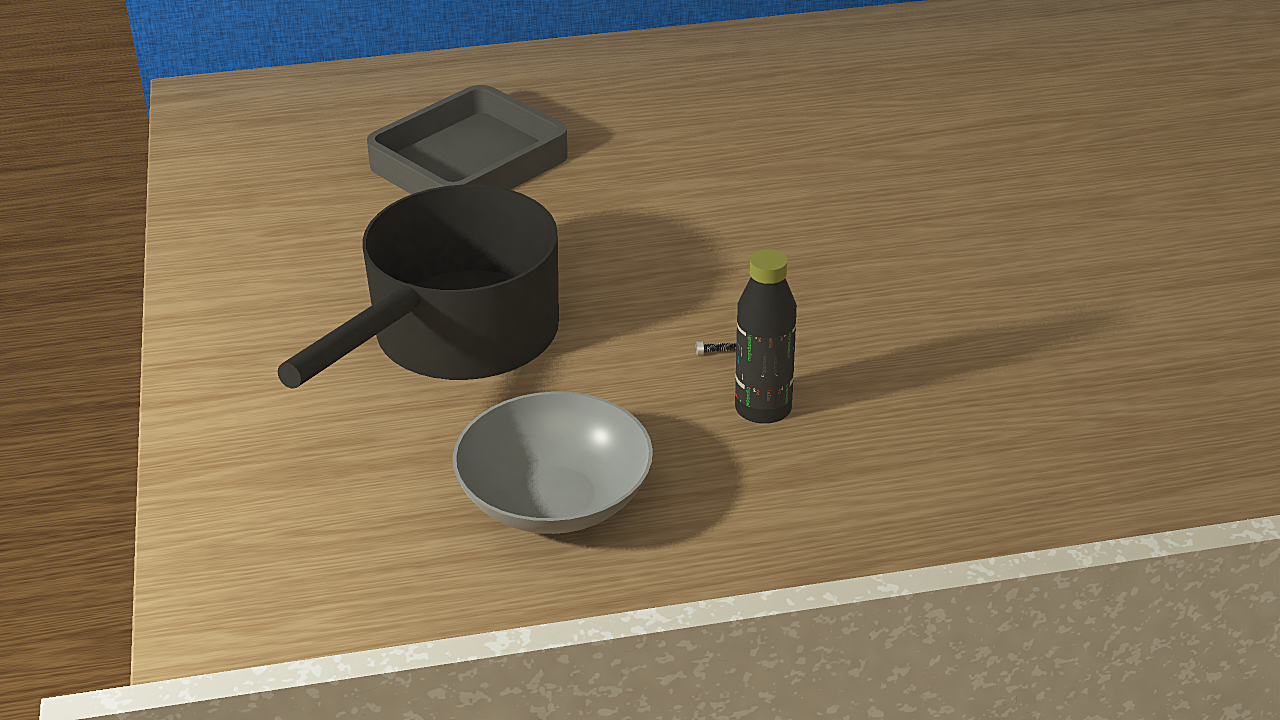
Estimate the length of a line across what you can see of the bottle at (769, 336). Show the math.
Real size ~ 4.6 cm
Opposite edges: (737, 335), (794, 337)
Size in pixels = sqrt((794 - 737)**2 + (337 - 335)**2) = 57 px
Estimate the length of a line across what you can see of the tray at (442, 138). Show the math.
Real size ~ 20.1 cm
Opposite edges: (367, 142), (566, 134)
Size in pixels = sqrt((566 - 367)**2 + (142 - 134)**2) = 199 px
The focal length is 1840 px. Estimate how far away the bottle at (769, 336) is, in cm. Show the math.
Depth = focal length * real size / size in pixels = 1840 * 4.6 / 57 = 148.5 cm
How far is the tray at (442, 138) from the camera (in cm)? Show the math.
Depth = focal length * real size / size in pixels = 1840 * 20.1 / 199 = 185.8 cm
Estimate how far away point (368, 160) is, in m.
1.89
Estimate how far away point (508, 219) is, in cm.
167.8
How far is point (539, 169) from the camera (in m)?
1.86
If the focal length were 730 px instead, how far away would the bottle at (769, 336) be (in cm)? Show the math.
Depth = focal length * real size / size in pixels = 730 * 4.6 / 57 = 58.9 cm
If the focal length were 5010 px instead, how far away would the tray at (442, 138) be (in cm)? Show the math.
Depth = focal length * real size / size in pixels = 5010 * 20.1 / 199 = 506.0 cm
